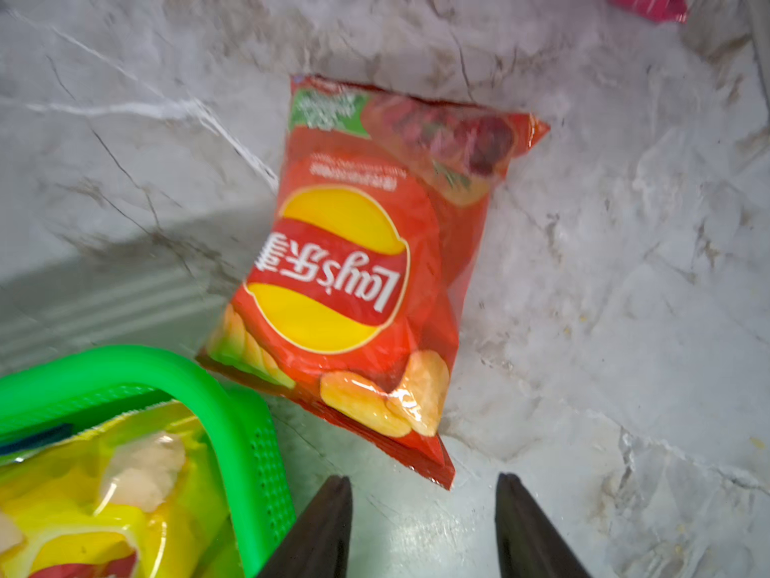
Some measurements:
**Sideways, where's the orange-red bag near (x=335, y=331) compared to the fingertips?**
4.5 cm to the left.

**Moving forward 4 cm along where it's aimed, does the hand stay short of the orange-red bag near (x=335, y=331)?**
Yep.

